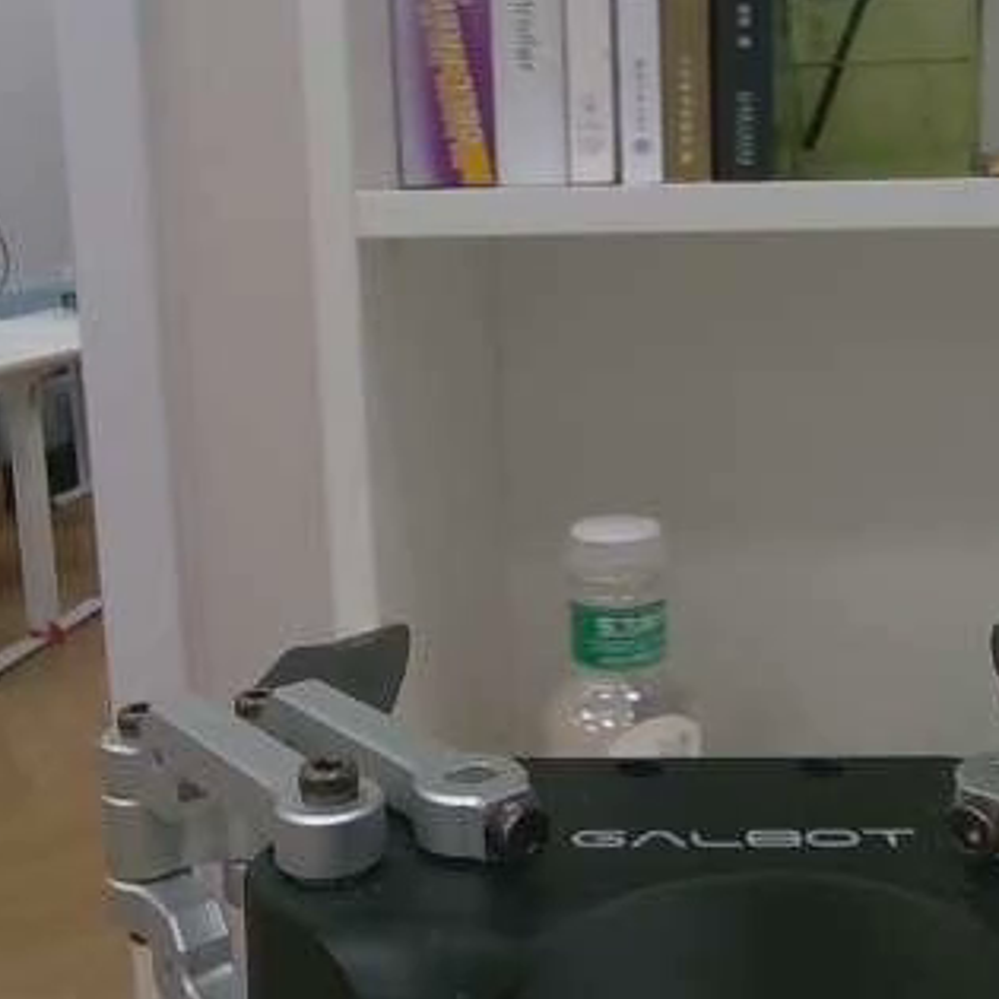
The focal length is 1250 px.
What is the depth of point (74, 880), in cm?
201.0
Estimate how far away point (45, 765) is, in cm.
242.2
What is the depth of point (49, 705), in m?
2.695
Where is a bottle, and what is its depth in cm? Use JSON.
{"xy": [616, 708], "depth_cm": 51.3}
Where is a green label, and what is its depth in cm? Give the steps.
Pixel: (610, 639)
Opposite edges: (572, 635), (664, 635)
Span in the image = 664 - 572 = 92 px
Real span ≈ 3.8 cm
Depth = focal length · real span / span in the image = 1250 · 3.8 / 92 = 51.6 cm
